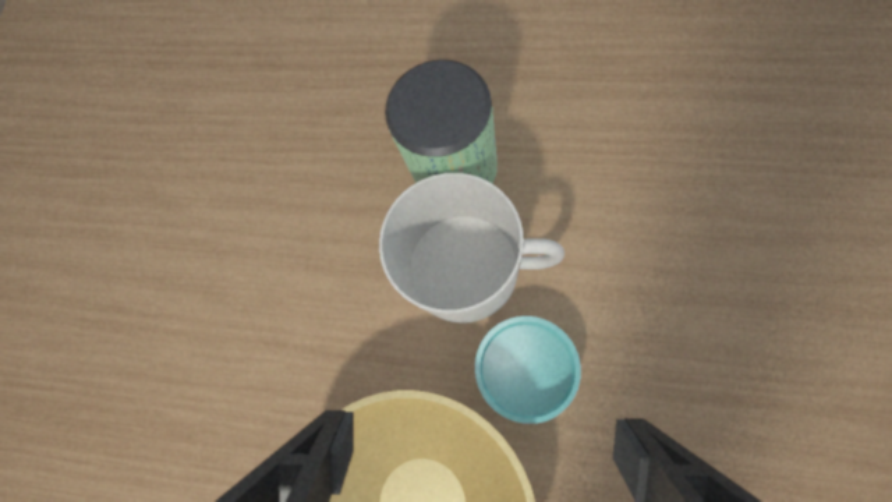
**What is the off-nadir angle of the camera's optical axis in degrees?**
Around 16°

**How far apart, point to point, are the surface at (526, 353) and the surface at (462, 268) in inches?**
Around 3 inches

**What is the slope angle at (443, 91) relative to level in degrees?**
Around 0°

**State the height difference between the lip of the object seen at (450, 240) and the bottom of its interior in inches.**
Around 3 inches

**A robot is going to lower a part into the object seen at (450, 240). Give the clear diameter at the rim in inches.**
Around 4 inches

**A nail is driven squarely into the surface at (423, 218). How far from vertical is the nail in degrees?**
Around 88°

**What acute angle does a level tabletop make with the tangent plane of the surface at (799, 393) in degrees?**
Around 0°

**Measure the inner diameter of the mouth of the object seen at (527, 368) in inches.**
Around 3 inches

